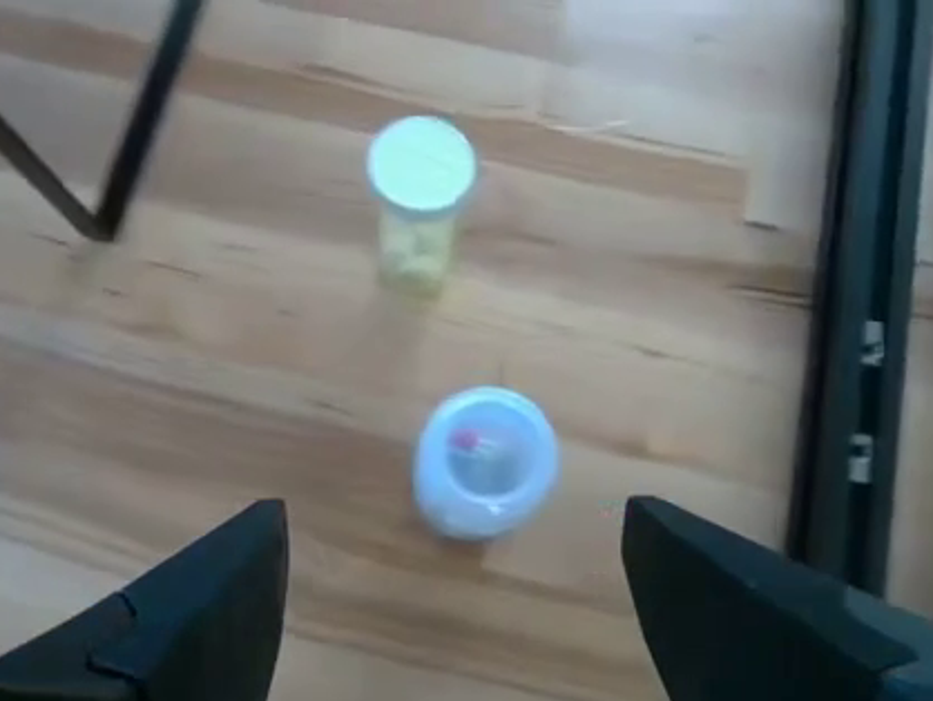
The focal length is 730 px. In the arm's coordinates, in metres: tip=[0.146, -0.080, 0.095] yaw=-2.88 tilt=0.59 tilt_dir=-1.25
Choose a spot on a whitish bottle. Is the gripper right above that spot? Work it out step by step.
Whitish bottle: at (485, 465)
Spot straight below the gripper: (450, 550)
Error right in the picture ~ 0.007 m
Error up in the picture ~ 0.017 m
Picture right, in the arm's axes = (cos(yaw), sin(yaw)) = (cos(-2.88), sin(-2.88)) = (-0.966, -0.259)
Picture up, in the arm's axes = (-sin(yaw), cos(yaw)) = (0.259, -0.966)
Move = error right * picture right + error up * picture up = 0.007 * (-0.966, -0.259) + 0.017 * (0.259, -0.966) = (-0.002, -0.018) m
Target = tip + move = (0.146, -0.080) + (-0.002, -0.018) = (0.144, -0.098) m
Length of the move = sqrt((-0.002)**2 + (-0.018)**2) = 0.018 m
Lined up (within 0.02 m)? 0.018 < 0.02, so yes
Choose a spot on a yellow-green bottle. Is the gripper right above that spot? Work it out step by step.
Yellow-green bottle: at (420, 202)
Spot straight below the gripper: (450, 550)
Error right in the picture ~ -0.008 m
Error up in the picture ~ 0.083 m
Picture right, in the arm's axes = (cos(yaw), sin(yaw)) = (cos(-2.88), sin(-2.88)) = (-0.966, -0.259)
Picture up, in the arm's axes = (-sin(yaw), cos(yaw)) = (0.259, -0.966)
Move = error right * picture right + error up * picture up = -0.008 * (-0.966, -0.259) + 0.083 * (0.259, -0.966) = (0.029, -0.078) m
Target = tip + move = (0.146, -0.080) + (0.029, -0.078) = (0.175, -0.158) m
Length of the move = sqrt(0.029**2 + (-0.078)**2) = 0.083 m
Lined up (within 0.02 m)? 0.083 >= 0.02, so no
